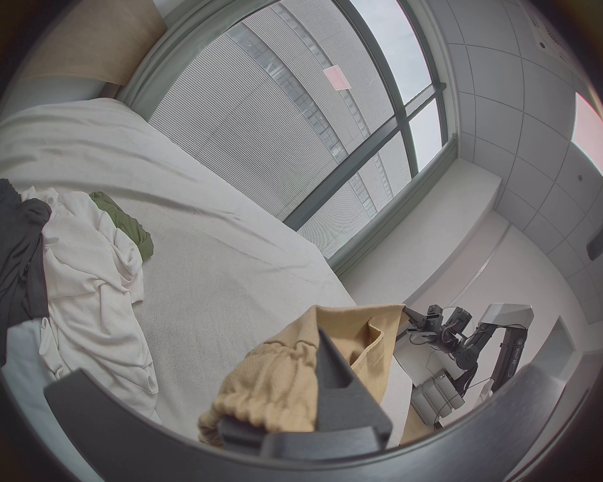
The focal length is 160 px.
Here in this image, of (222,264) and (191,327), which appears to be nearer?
(191,327)

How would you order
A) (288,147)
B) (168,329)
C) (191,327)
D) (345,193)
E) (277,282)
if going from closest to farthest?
1. (168,329)
2. (191,327)
3. (277,282)
4. (288,147)
5. (345,193)

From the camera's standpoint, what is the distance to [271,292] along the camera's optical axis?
18.38 inches

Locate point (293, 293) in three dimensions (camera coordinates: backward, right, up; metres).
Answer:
(-0.560, -0.029, -0.187)

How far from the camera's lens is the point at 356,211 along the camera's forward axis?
5.719ft

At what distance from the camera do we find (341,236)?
1.87 m

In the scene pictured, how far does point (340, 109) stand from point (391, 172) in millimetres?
937

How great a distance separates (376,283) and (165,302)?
83.81 inches

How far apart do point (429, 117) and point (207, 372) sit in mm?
2636

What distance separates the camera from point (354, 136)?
1.30 metres

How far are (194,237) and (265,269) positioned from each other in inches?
9.86

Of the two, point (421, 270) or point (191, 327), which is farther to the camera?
point (421, 270)

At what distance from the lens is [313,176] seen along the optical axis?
140.4 centimetres

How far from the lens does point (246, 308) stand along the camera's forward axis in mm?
343

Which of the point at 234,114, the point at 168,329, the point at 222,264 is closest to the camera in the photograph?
the point at 168,329

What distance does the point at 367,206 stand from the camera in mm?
1764

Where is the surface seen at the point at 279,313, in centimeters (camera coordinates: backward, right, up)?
(-42.0, -6.0, -19.8)

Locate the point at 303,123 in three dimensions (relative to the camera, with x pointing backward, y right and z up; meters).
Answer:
(-1.079, 0.013, 0.903)

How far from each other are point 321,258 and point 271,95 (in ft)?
4.37

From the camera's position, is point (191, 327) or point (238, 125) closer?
point (191, 327)

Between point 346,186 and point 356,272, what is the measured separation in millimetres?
1177

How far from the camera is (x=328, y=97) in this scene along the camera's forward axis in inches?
39.59

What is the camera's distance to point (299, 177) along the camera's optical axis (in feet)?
4.46
